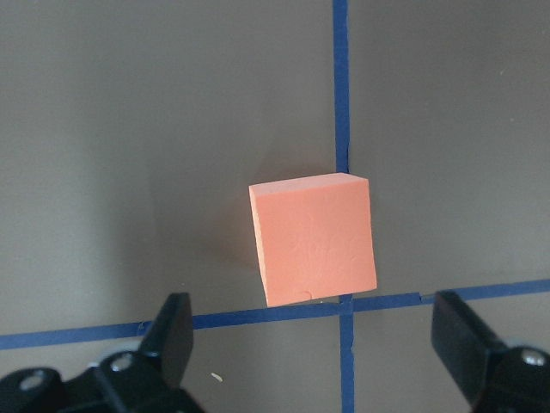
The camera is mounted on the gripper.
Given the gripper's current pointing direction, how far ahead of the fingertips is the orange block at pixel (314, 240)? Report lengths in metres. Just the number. 0.058
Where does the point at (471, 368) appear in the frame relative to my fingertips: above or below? below
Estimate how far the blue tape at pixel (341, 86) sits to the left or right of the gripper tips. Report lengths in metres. 0.024 to the right
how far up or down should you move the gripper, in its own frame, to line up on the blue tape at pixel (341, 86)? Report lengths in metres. 0.092 up
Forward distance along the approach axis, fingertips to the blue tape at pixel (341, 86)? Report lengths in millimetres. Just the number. 125
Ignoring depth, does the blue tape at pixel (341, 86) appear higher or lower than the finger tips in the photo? higher
